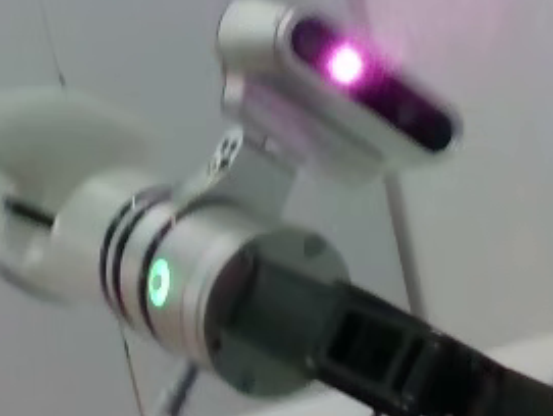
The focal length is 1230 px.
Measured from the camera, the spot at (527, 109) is 41.4 in away.
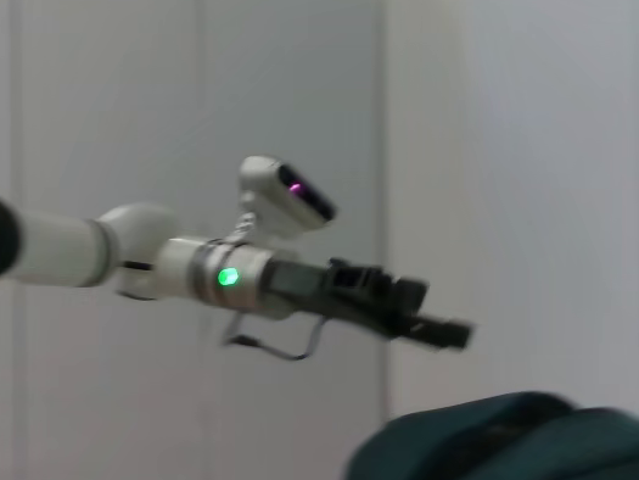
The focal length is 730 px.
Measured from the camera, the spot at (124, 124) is 56.5 in away.
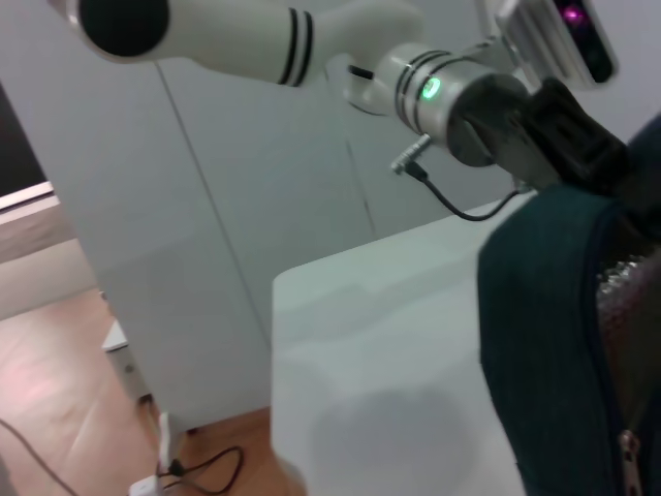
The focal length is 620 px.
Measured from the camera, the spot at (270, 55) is 18.6 in away.
